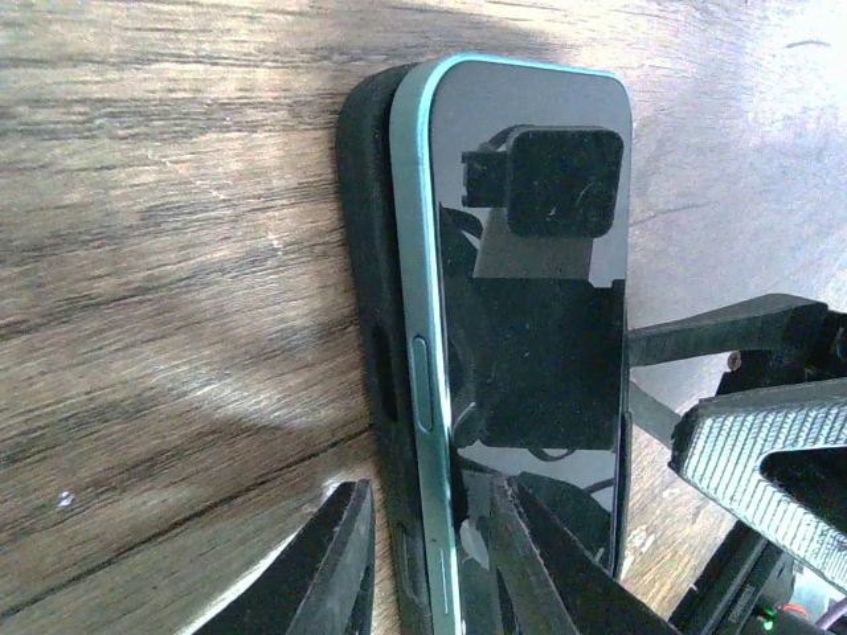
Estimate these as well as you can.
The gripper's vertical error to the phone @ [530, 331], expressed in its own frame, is 2.5 centimetres up.
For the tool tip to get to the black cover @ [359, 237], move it 1.3 centimetres to the left, 4.7 centimetres up and 1.7 centimetres forward.
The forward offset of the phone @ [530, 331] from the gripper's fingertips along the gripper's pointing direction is 2.3 centimetres.
